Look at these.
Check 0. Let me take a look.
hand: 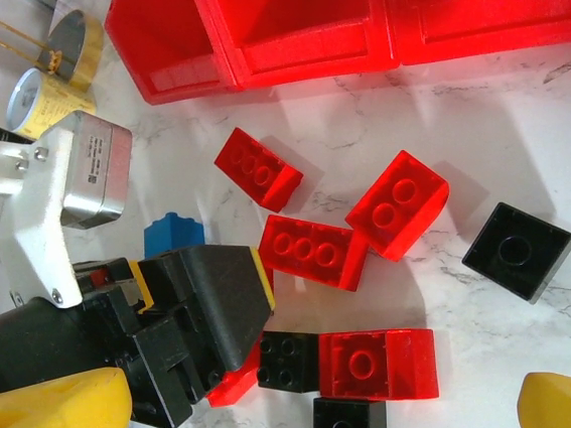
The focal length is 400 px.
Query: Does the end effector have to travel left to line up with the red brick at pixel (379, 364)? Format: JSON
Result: {"value": false}
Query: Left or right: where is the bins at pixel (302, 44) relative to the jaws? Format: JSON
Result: {"value": "left"}
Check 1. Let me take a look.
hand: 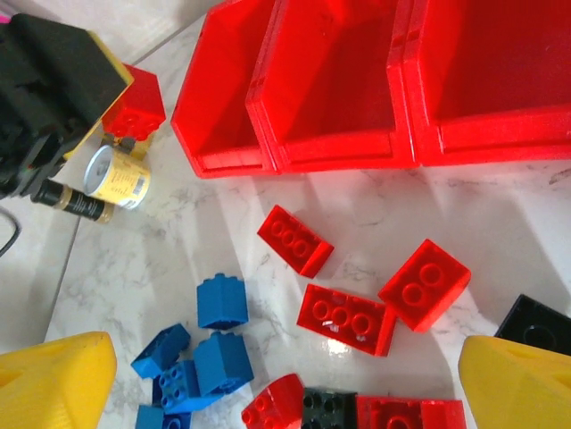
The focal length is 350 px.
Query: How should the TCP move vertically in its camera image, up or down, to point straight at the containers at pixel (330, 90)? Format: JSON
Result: {"value": "up"}
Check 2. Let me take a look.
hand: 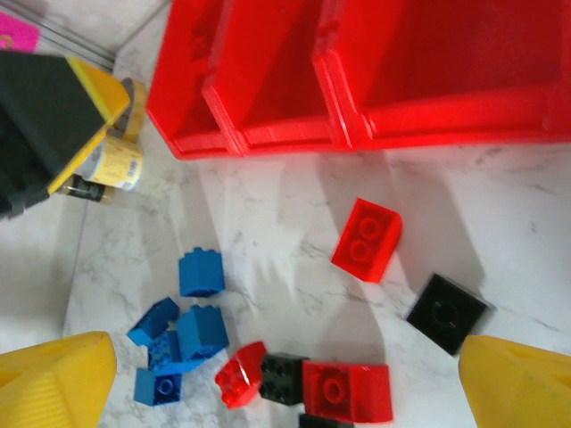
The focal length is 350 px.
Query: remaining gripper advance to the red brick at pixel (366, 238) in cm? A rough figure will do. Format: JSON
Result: {"value_cm": 13}
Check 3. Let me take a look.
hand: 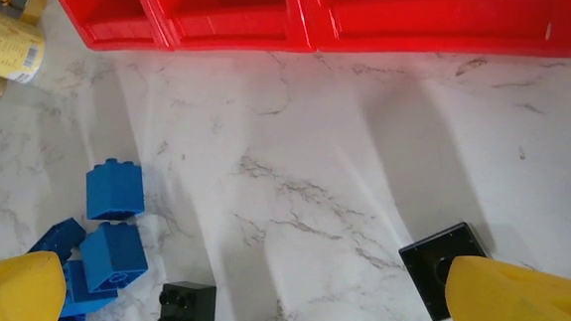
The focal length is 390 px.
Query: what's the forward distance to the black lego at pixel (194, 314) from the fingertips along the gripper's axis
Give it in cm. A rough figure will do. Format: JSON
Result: {"value_cm": 10}
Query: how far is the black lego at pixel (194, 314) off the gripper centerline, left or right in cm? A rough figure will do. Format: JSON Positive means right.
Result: {"right_cm": -4}
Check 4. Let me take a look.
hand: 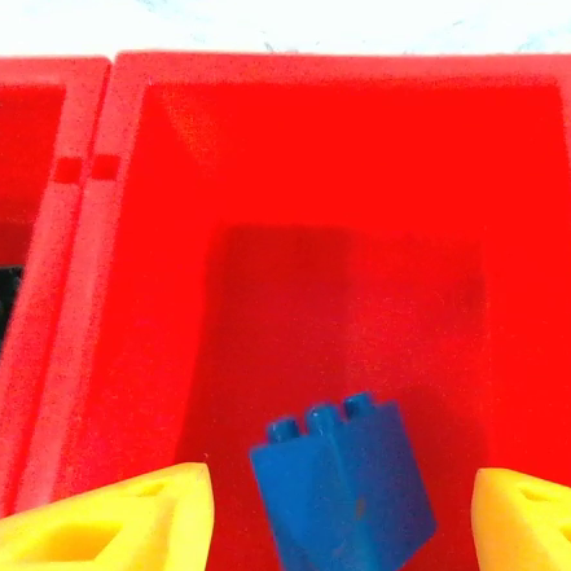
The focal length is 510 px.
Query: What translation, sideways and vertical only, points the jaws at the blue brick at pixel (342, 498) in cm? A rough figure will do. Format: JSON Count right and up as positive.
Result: {"right_cm": 0, "up_cm": -2}
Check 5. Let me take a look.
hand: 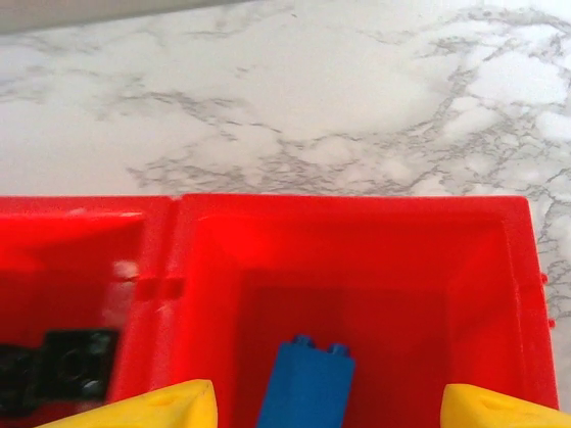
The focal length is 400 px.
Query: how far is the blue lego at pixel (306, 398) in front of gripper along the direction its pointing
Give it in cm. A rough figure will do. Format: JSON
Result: {"value_cm": 5}
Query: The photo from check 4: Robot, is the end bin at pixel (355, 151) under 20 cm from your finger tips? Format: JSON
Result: {"value": true}
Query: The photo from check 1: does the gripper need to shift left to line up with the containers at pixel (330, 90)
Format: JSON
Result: {"value": false}
